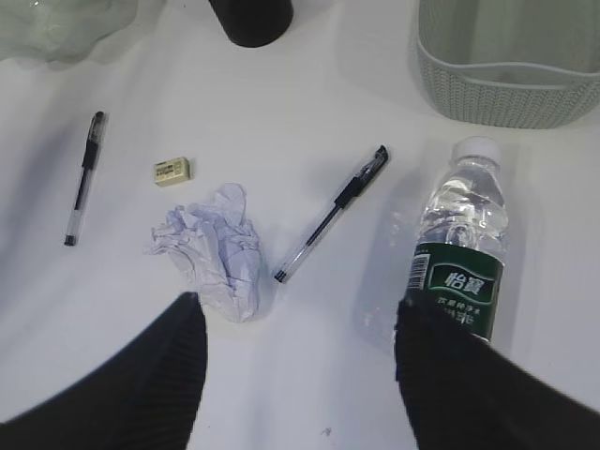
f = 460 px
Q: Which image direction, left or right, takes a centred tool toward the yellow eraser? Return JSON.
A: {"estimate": "left"}
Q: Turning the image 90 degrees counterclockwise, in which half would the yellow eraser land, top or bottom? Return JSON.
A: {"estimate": "bottom"}
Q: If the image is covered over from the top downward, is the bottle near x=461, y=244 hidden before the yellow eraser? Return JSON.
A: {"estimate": "no"}
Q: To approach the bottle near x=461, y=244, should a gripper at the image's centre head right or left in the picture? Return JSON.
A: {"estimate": "right"}
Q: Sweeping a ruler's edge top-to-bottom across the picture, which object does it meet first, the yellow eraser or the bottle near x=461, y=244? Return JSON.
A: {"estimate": "the yellow eraser"}
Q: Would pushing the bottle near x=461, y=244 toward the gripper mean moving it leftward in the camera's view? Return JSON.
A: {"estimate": "yes"}
